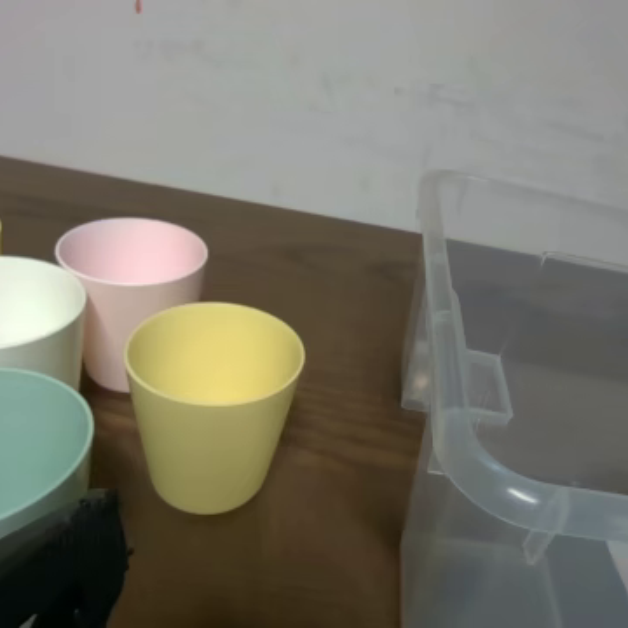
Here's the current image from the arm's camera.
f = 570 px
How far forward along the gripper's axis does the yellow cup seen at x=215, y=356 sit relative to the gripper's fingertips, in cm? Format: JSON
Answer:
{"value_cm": 18.2}
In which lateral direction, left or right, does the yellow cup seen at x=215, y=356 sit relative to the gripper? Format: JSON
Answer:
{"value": "left"}
